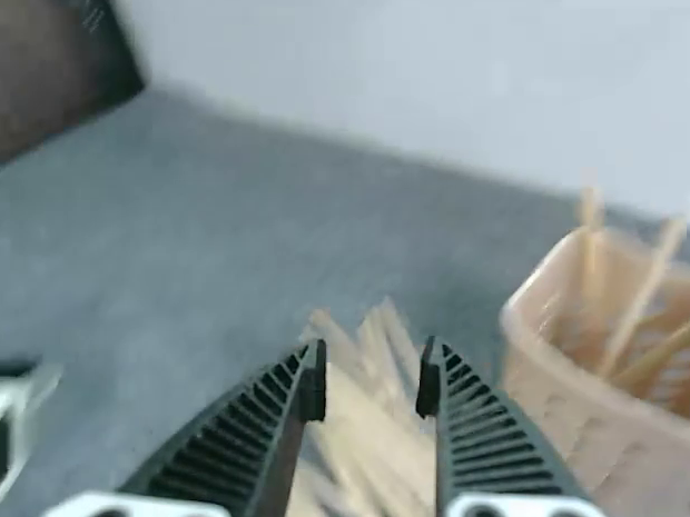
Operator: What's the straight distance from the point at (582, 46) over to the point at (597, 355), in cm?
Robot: 26.3
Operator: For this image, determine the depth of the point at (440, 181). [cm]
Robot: 52.4
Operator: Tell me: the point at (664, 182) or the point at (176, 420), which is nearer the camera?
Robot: point at (176, 420)
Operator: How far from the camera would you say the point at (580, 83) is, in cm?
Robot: 41.1
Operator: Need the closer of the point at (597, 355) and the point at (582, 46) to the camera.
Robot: point at (597, 355)
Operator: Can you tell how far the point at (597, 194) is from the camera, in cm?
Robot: 46.5
